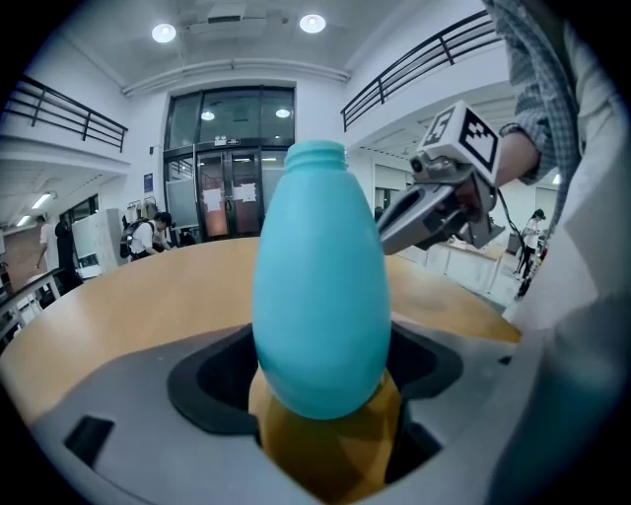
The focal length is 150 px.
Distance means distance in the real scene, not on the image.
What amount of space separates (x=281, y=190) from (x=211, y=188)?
4.387m

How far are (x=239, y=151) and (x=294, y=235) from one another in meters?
4.476

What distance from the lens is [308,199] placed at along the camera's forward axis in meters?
0.068

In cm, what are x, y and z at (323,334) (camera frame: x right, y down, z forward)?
(0.3, 3.8, 6.5)

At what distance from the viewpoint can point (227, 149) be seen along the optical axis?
118.24 inches

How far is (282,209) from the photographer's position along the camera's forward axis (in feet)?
0.237

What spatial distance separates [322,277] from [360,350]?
4.4cm

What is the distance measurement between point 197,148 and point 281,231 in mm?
4873

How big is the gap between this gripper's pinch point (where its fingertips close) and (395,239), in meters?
0.100

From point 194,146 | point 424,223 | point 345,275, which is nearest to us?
point 345,275

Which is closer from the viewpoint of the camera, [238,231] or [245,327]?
[245,327]

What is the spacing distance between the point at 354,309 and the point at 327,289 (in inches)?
0.64

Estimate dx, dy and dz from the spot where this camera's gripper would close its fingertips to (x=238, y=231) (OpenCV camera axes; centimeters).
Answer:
(-211.2, -62.8, 352.8)

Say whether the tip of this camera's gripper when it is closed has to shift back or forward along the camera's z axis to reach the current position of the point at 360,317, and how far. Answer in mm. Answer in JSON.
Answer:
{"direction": "back", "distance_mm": 43}

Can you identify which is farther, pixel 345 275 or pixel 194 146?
pixel 194 146

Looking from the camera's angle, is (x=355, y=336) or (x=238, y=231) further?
(x=238, y=231)

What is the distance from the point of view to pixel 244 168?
3277 mm

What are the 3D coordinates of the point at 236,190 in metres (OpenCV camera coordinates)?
(-2.085, -1.591, 3.366)

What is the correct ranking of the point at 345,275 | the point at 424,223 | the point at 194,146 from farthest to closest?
the point at 194,146 → the point at 424,223 → the point at 345,275

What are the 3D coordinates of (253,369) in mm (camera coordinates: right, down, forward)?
(-43, 79, 81)

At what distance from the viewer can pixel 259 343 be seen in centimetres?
7.7

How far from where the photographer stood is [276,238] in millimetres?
72

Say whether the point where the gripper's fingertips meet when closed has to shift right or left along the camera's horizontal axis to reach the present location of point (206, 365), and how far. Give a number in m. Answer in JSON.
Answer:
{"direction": "left", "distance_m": 0.056}

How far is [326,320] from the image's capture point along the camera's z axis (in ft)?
0.211

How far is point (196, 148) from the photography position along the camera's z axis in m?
2.725

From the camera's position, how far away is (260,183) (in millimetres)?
3512

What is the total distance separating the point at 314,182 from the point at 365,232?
0.034 m
